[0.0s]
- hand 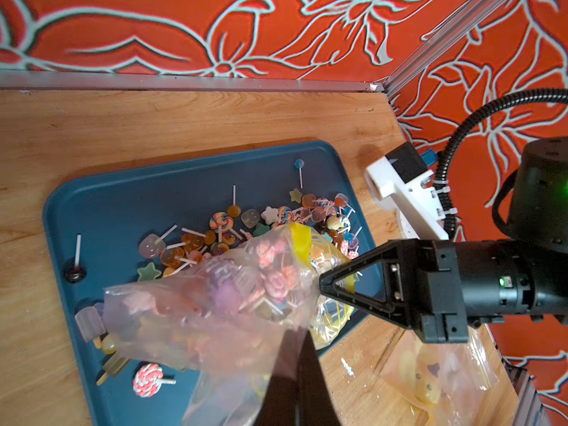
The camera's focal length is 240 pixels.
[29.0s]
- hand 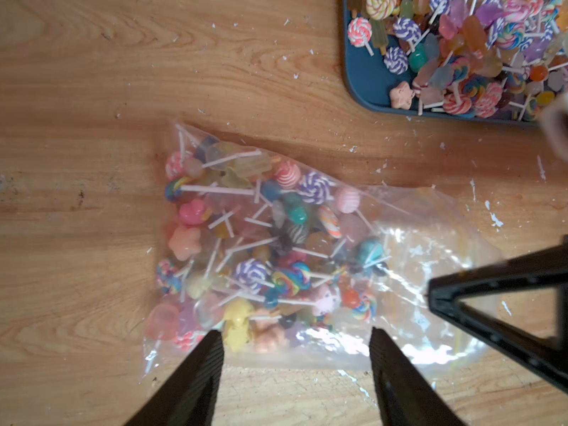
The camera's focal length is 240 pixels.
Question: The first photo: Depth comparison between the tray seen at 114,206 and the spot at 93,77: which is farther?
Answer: The spot at 93,77

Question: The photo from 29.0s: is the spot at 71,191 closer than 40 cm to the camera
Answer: Yep

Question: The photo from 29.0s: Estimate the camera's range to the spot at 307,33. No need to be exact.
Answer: 22 cm

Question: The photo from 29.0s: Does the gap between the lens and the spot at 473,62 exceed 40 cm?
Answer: Nope

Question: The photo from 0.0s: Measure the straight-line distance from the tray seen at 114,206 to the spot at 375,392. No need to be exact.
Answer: 41 cm

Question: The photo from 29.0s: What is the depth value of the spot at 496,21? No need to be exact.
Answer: 20 cm

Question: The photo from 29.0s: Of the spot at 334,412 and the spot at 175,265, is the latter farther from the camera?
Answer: Nope

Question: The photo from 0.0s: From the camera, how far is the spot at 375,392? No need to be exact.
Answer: 35 cm

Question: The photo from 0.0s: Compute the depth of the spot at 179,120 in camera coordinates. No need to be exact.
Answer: 31 cm

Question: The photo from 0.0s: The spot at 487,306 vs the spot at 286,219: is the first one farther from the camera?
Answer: Nope

